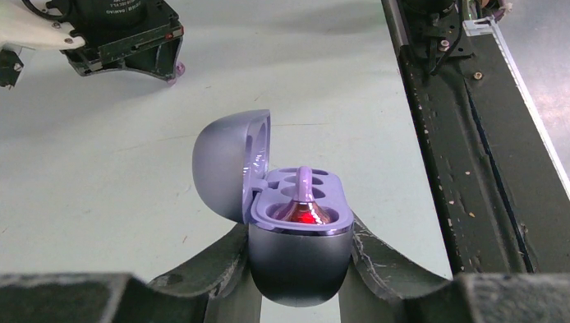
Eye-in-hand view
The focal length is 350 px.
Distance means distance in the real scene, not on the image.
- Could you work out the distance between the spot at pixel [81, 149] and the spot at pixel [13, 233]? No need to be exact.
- about 10 centimeters
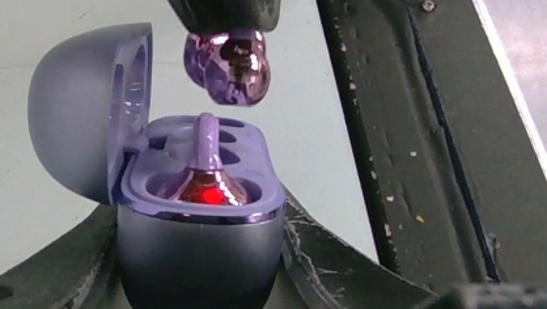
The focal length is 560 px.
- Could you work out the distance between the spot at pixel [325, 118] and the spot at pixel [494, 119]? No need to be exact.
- about 12 centimeters
